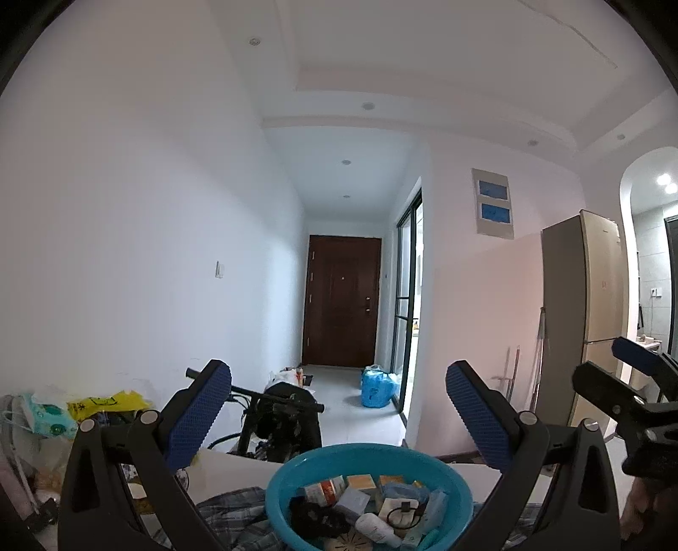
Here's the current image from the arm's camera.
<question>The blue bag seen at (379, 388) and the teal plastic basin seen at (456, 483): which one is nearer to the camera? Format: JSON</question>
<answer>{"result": "teal plastic basin"}</answer>
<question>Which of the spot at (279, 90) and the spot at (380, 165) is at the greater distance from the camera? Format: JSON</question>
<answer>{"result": "spot at (380, 165)"}</answer>
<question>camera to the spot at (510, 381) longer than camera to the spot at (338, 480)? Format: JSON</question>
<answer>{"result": true}</answer>
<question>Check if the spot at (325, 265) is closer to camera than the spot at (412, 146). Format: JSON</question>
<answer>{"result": false}</answer>
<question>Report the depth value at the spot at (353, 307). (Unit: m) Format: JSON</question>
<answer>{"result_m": 4.21}</answer>
